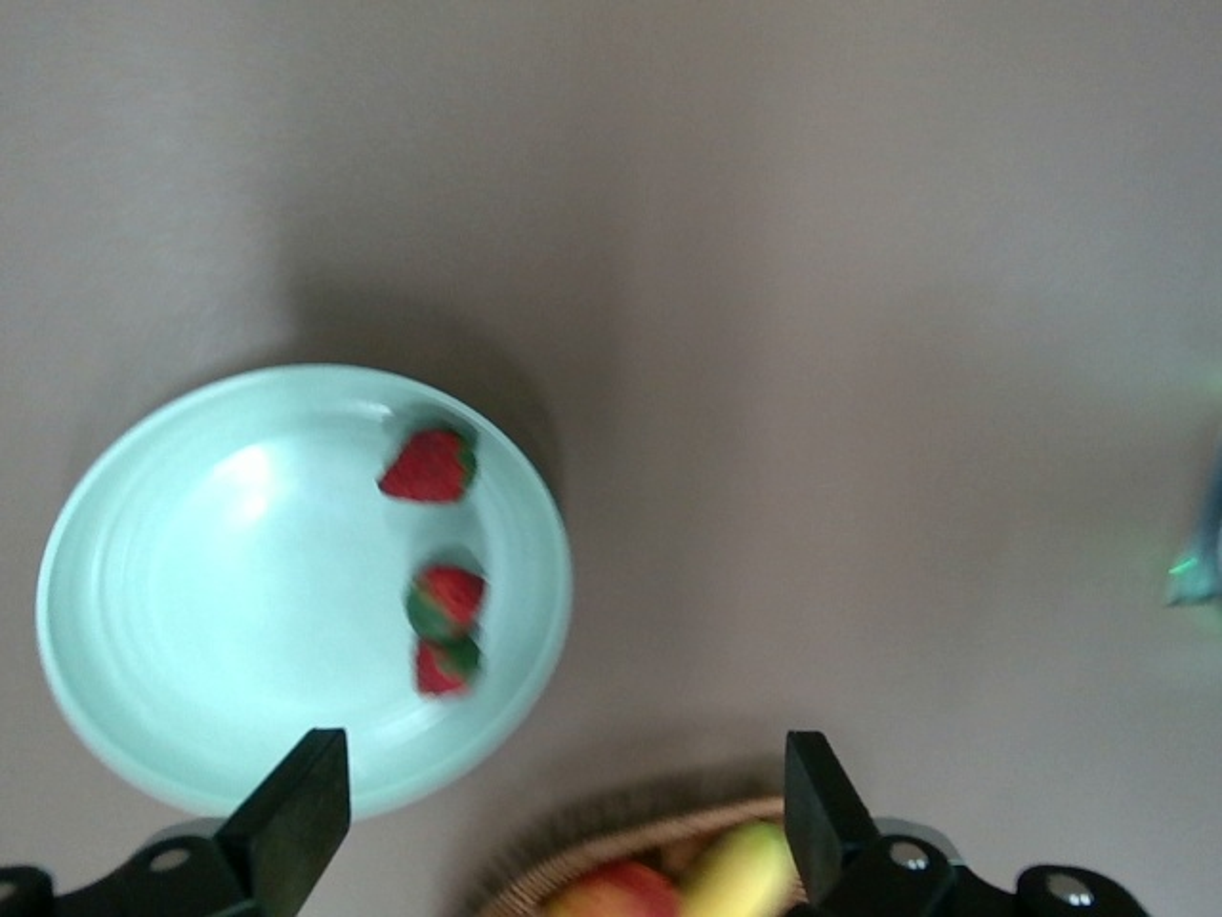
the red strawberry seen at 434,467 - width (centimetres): 2.9
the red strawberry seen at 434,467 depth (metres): 0.292
